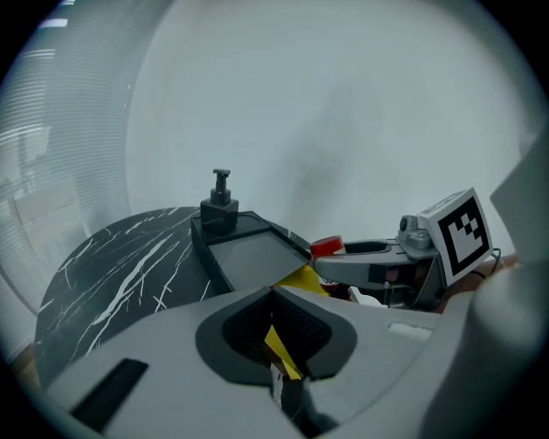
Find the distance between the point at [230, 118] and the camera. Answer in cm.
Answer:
54.1 cm.
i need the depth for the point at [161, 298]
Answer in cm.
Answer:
18.0 cm.
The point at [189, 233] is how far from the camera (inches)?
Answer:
15.0 in.
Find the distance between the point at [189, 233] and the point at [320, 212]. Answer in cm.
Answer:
52.4 cm.
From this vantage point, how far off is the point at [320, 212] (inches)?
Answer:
22.6 in.
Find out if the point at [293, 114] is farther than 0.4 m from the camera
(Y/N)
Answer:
Y.
